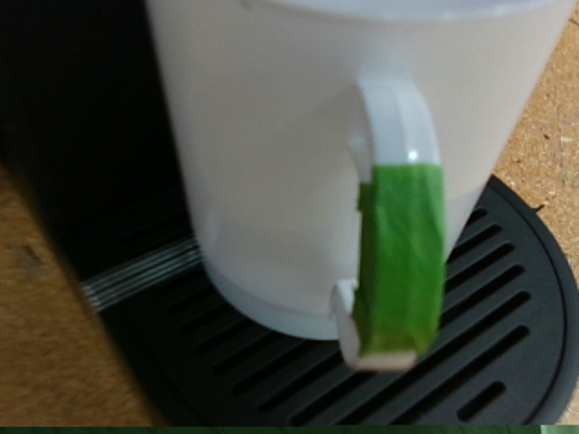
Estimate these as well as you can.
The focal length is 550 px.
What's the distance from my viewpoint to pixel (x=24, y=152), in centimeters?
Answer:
12.5 cm, roughly.
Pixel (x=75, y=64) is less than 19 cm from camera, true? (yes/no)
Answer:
Yes.
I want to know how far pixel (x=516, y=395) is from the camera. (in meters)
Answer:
Maybe 0.124 m.
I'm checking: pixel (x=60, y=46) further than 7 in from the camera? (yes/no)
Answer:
No.
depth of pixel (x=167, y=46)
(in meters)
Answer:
Approximately 0.084 m.
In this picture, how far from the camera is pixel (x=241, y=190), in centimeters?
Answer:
Looks like 9.6 cm.
